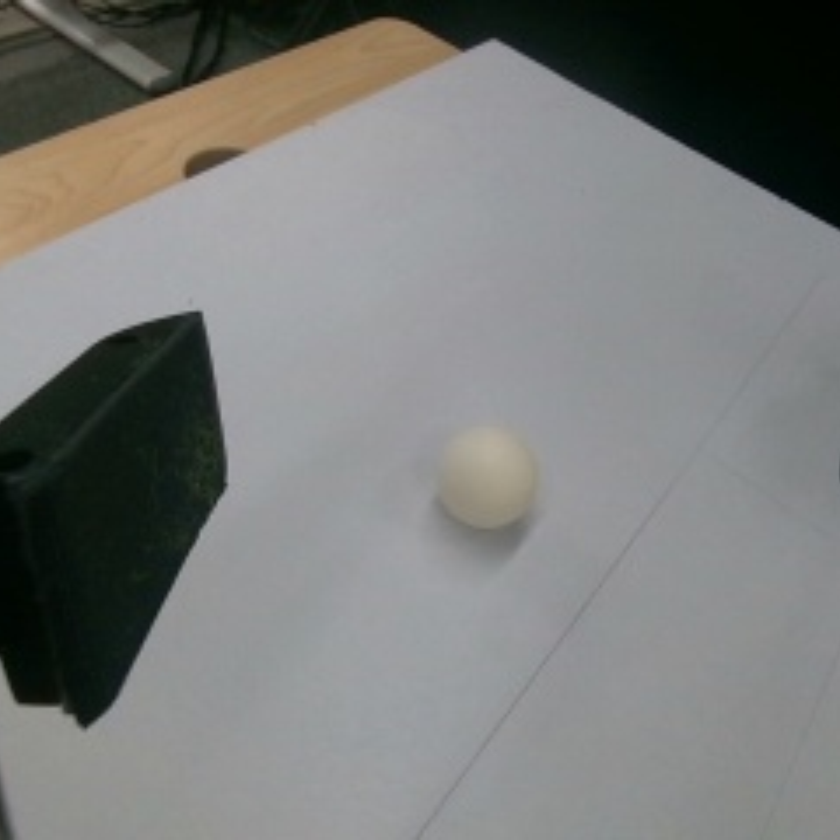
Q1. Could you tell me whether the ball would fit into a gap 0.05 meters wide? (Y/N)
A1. Y.

